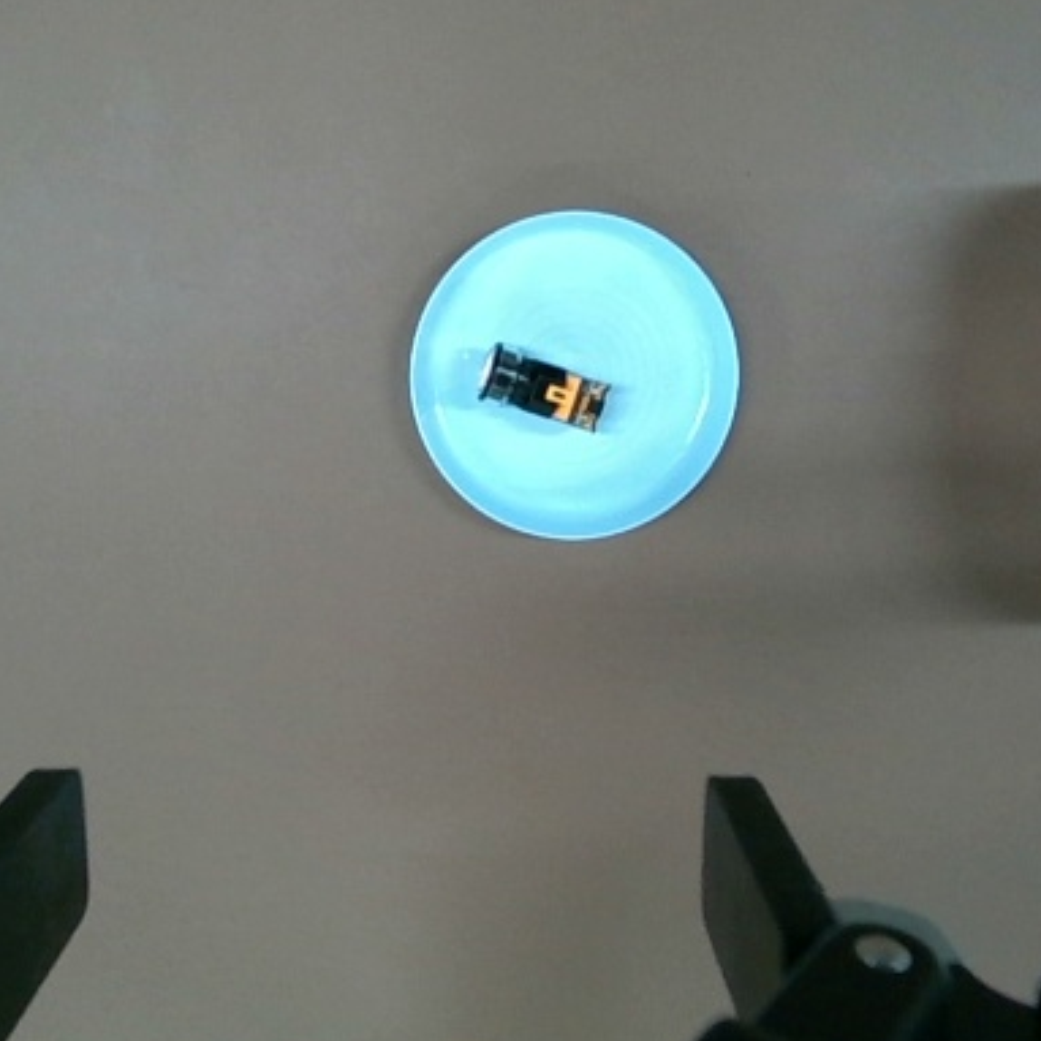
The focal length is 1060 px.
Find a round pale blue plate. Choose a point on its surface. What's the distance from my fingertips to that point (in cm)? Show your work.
Where the fingertips would meet: at (393, 833), depth ≈ 16.4 cm
Round pale blue plate: at (588, 289), depth ≈ 60.7 cm
Forward = object depth − fingertip depth = 60.7 − 16.4 = 44.3 cm
Right of the fingertips ≈ 8.4 cm
Down from the fingertips ≈ -14.6 cm
Straight-line distance = √(forward² + right² + down²) = √(44.3² + 8.4² + (-14.6)²) = 47.4 cm
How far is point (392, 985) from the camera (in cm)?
64.6
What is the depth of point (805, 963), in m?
0.107
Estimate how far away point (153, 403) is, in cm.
61.8
